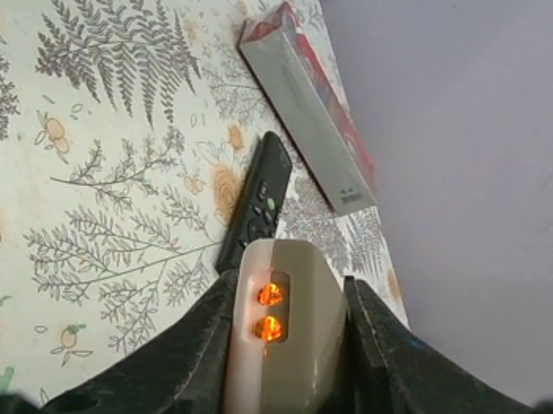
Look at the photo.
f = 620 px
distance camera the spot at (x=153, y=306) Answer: Looks like 31 cm.
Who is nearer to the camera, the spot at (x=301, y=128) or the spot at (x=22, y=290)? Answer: the spot at (x=22, y=290)
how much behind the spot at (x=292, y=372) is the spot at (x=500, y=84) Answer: by 64 cm
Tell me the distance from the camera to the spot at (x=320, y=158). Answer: Roughly 55 cm from the viewpoint.
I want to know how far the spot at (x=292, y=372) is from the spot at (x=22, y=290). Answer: Best guess: 17 cm.
